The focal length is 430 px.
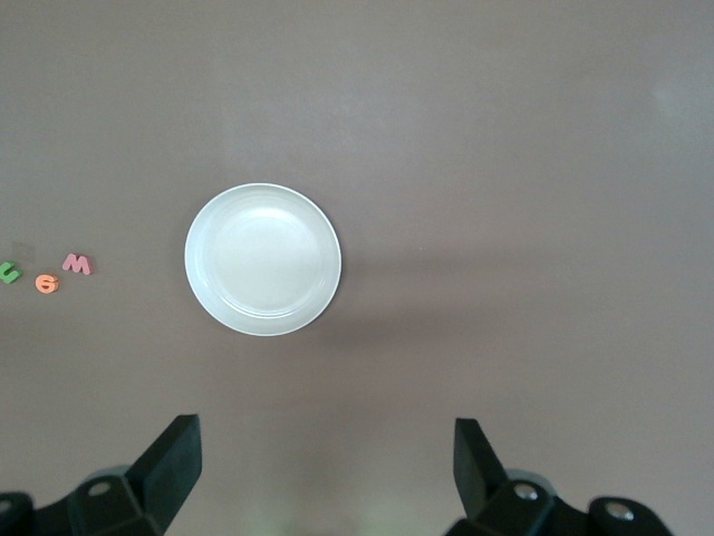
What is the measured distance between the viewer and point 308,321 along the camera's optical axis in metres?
0.56

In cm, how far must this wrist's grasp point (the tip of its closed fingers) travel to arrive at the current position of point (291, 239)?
41.8

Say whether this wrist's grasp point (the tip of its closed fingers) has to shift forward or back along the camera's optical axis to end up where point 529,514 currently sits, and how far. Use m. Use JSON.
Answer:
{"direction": "back", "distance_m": 0.067}

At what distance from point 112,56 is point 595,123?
605 mm

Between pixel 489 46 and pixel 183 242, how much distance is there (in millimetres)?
459

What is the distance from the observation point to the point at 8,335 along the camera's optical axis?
0.59 m

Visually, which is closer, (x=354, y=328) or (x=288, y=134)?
(x=288, y=134)

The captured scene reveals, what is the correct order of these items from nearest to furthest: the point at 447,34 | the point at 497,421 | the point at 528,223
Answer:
the point at 447,34, the point at 528,223, the point at 497,421

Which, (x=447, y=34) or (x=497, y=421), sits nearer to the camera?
(x=447, y=34)

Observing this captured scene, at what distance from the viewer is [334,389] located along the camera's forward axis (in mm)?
609

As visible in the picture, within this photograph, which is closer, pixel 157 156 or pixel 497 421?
pixel 157 156

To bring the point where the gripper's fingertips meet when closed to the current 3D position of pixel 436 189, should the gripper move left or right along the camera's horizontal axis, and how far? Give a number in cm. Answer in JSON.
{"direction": "right", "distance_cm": 11.0}

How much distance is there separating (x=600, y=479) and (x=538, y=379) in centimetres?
19.2

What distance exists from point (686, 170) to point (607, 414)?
35.0 cm

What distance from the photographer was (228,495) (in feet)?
2.10

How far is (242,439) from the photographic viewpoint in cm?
62.3

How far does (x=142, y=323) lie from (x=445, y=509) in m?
0.52

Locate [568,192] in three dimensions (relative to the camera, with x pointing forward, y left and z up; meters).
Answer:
(0.558, -0.271, 0.100)

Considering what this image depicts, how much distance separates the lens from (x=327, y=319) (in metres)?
0.59

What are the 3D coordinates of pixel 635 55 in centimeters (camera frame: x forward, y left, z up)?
(52.5, -33.9, 26.3)

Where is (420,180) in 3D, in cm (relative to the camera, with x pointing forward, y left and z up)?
(55.4, -7.7, 11.5)

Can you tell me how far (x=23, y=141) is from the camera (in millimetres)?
541

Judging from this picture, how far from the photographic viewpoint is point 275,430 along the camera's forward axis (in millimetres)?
620

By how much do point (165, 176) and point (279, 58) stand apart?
0.21 meters

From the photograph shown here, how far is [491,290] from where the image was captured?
1.912 feet

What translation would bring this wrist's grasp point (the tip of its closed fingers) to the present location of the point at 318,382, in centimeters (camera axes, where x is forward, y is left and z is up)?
(44.3, 4.7, -9.9)

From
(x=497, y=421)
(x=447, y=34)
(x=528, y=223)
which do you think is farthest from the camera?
(x=497, y=421)
